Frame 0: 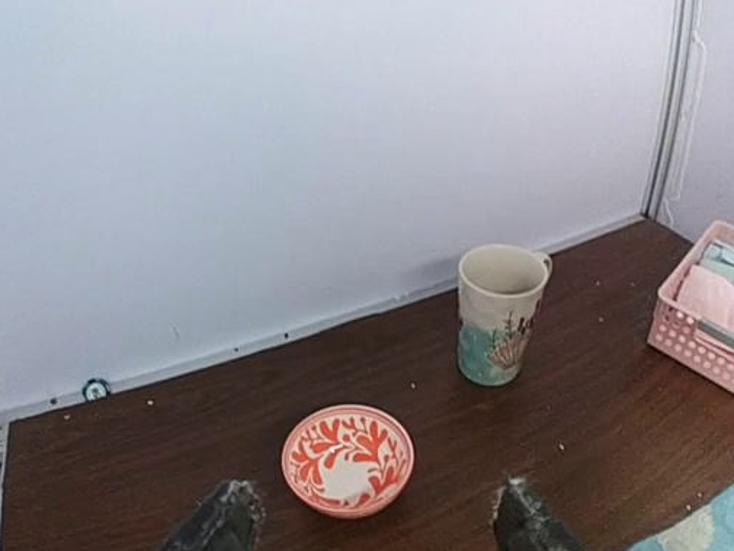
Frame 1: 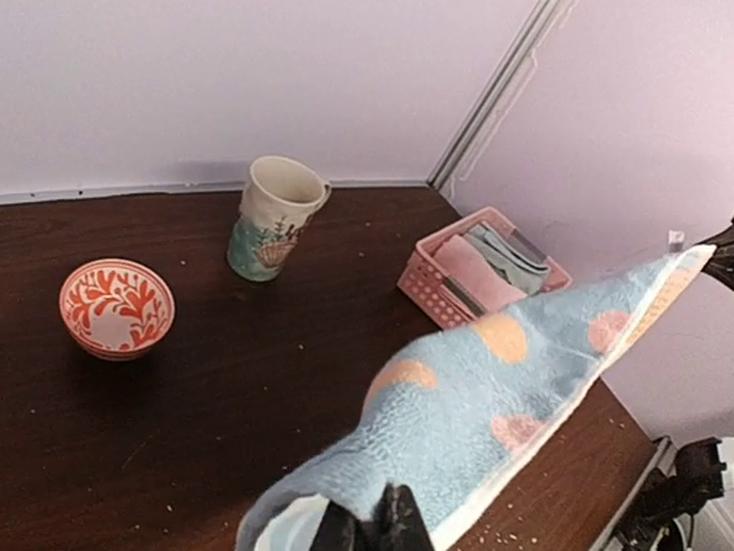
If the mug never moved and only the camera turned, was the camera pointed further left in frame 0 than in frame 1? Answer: yes
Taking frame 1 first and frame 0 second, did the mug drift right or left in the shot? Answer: right
